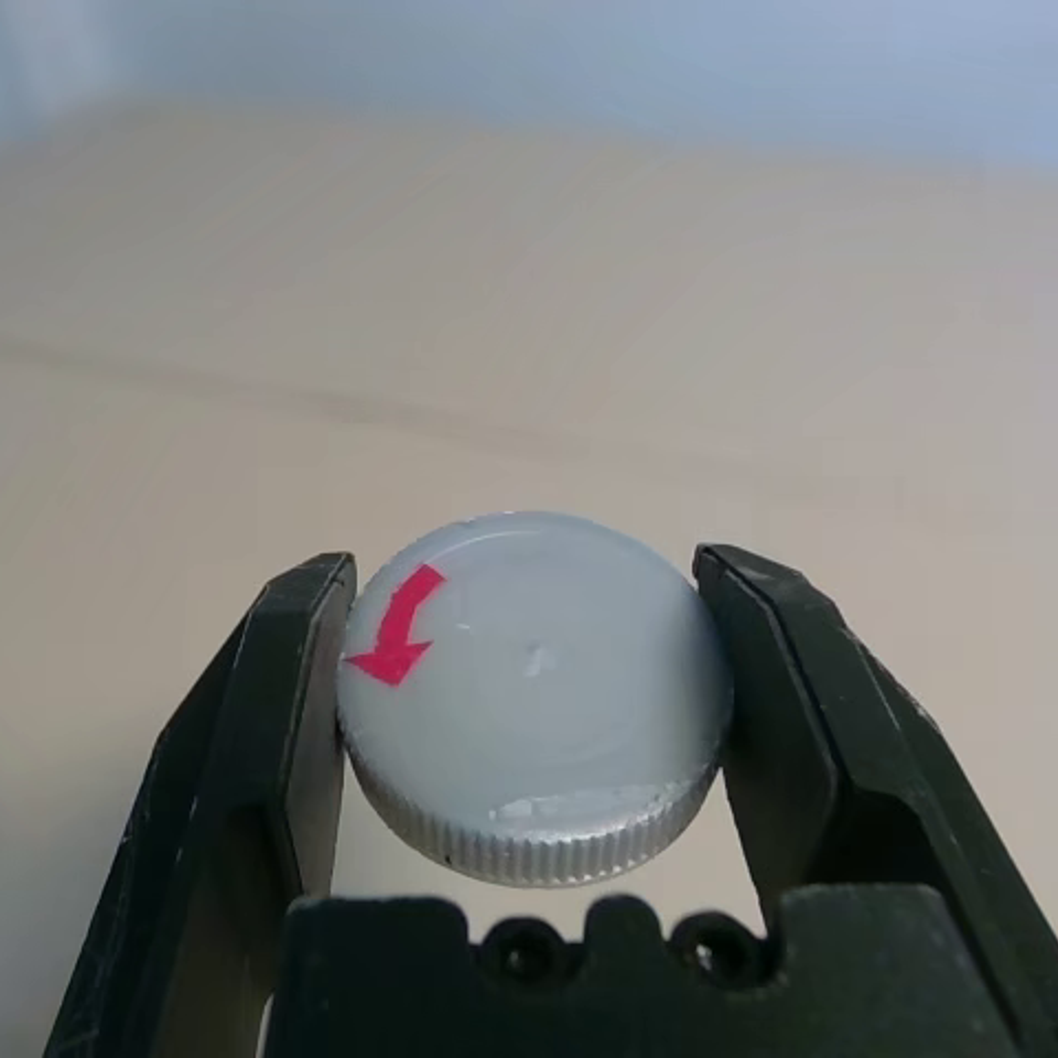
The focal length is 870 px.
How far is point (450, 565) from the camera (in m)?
0.116
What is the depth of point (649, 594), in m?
0.112
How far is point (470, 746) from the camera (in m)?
0.096
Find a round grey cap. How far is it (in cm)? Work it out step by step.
Location: (536, 691)
Opposite edges: (338, 699), (730, 699)
Apparent span = 730 - 338 = 392 px
Actual span ≈ 4.6 cm
Distance from the camera = focal length · actual span / apparent span = 870 · 4.6 / 392 = 10.2 cm
